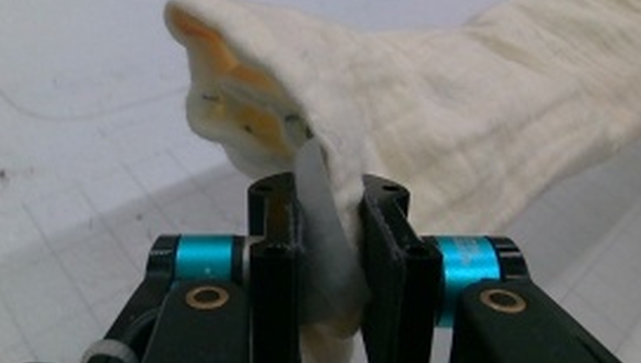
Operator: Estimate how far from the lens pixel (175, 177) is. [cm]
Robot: about 19.9 centimetres
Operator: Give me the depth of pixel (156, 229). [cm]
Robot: about 17.9 centimetres
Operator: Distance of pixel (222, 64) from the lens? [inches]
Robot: about 4.6 inches
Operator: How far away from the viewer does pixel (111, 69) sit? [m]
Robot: about 0.235 metres
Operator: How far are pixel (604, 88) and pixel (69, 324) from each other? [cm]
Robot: about 21.3 centimetres
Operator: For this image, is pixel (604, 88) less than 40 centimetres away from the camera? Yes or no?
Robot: yes
